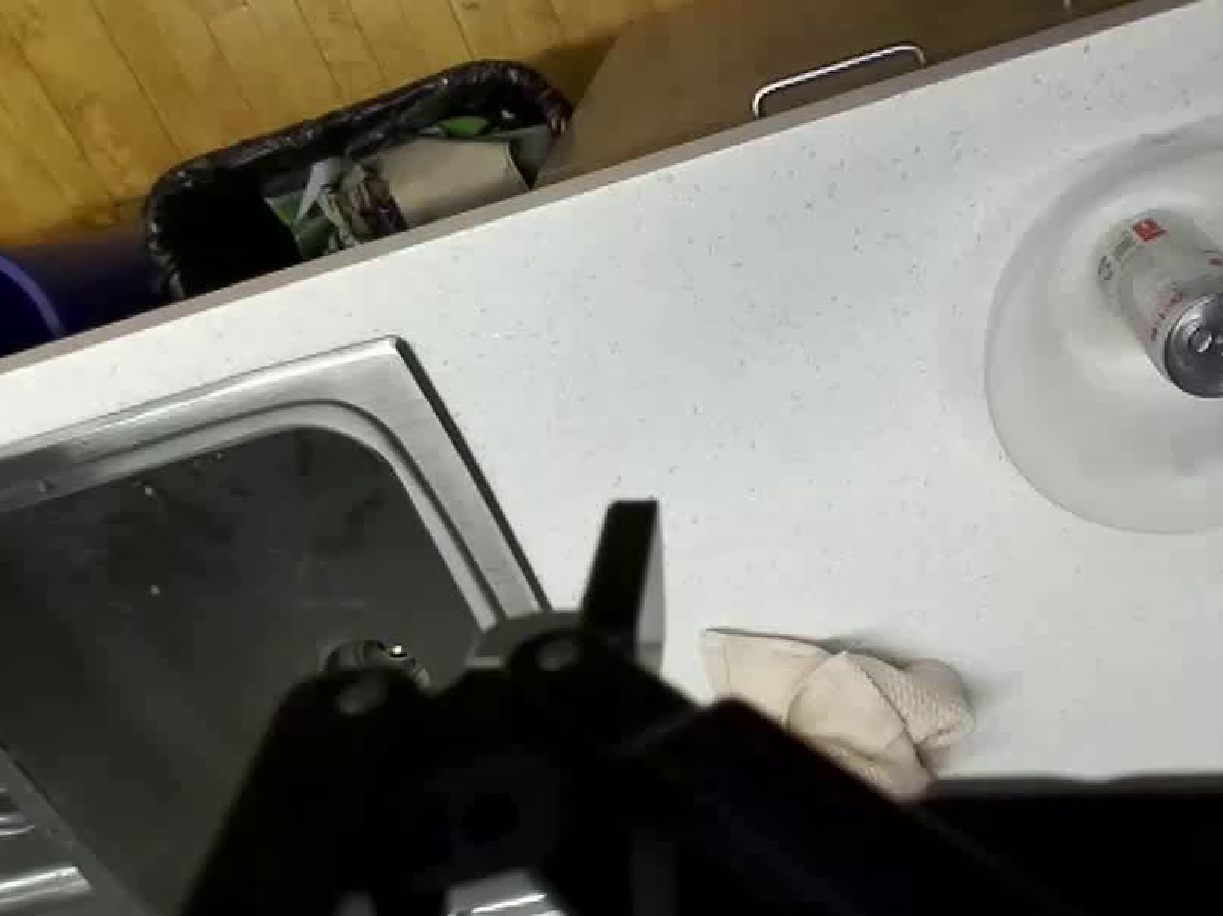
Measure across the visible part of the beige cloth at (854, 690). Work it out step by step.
Actual size ≈ 14.8 cm
Edge pixels: (753, 631), (955, 750)
Size in the image = √((955 - 753)² + (750 - 631)²) = 234 px
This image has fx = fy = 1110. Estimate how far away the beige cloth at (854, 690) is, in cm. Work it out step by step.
Distance from the camera = focal length · actual size / size in the image = 1110 · 14.8 / 234 = 70.2 cm
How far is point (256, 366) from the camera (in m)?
0.615
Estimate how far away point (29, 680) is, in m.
0.814
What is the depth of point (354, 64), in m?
1.346
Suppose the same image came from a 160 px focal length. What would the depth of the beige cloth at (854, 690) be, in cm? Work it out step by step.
Distance from the camera = focal length · actual size / size in the image = 160 · 14.8 / 234 = 10.1 cm
